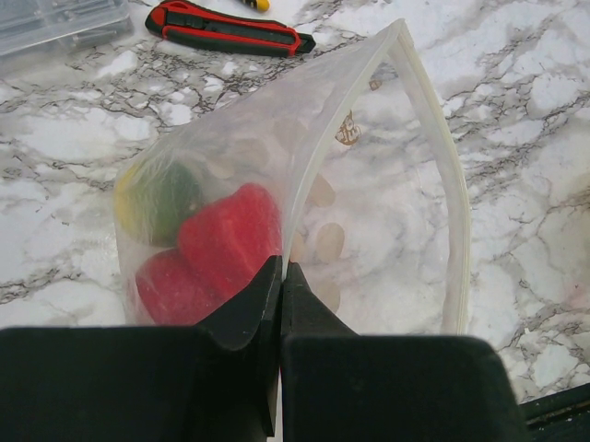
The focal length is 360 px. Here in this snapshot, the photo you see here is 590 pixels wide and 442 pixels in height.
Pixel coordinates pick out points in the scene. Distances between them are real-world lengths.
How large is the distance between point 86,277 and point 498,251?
16.29 inches

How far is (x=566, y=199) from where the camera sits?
41.0 centimetres

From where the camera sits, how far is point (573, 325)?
398 millimetres

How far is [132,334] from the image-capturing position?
0.107 feet

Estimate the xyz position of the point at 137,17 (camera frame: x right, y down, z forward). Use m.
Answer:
(-0.155, -0.201, 0.346)

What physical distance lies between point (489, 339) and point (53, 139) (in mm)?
473

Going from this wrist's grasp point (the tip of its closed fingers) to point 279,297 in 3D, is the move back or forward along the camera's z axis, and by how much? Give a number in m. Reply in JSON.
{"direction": "back", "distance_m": 0.046}

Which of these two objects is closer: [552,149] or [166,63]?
[166,63]

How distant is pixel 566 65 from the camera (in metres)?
0.424

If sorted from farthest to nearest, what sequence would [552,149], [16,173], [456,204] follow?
[552,149] → [456,204] → [16,173]

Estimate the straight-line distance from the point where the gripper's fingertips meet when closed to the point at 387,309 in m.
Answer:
0.245

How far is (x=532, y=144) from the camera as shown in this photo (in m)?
0.408

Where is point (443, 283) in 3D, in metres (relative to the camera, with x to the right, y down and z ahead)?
(0.153, 0.060, 0.377)

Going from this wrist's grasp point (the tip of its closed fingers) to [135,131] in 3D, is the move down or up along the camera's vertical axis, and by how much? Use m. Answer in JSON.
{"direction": "up", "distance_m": 0.107}

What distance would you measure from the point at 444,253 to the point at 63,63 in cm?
41.7

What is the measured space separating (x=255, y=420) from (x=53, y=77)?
0.380 metres

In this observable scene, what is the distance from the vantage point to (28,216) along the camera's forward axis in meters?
0.317

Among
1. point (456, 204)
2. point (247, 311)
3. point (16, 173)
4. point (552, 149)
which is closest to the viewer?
point (247, 311)

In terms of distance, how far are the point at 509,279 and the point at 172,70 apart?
411 millimetres

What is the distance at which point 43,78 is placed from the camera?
12.90 inches

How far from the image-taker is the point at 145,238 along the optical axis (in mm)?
295

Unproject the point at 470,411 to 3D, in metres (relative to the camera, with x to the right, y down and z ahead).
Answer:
(0.014, 0.015, 0.028)

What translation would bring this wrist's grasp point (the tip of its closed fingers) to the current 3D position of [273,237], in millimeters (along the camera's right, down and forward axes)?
(-9, -11, 87)

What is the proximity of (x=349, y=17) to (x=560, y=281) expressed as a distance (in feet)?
1.222

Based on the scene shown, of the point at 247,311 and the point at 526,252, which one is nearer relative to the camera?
the point at 247,311

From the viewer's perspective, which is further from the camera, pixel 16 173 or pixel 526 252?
pixel 526 252

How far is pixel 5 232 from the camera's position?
1.025 ft
